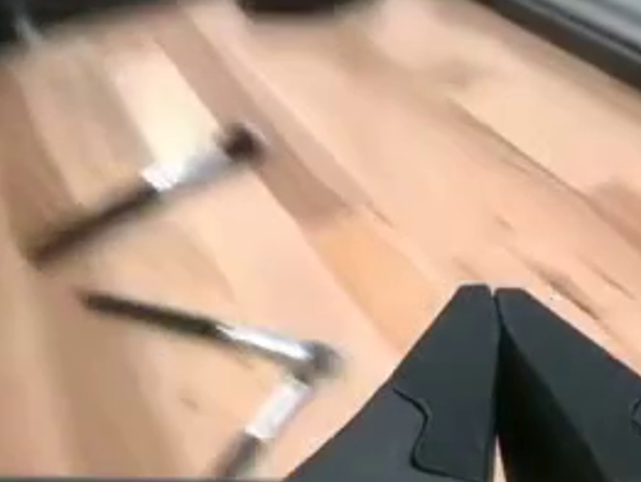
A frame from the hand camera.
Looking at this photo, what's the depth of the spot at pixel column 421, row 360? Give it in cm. Estimated at 8.2 cm.
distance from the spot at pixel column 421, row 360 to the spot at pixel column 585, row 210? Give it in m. It's about 0.325 m.
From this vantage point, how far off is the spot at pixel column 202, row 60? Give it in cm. Its depth is about 58.8 cm.
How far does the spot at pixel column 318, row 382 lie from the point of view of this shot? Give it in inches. 13.0 in, roughly.
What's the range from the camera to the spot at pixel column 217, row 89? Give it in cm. The camera is 54.8 cm from the spot at pixel column 217, row 89.
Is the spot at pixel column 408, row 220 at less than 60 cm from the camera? yes
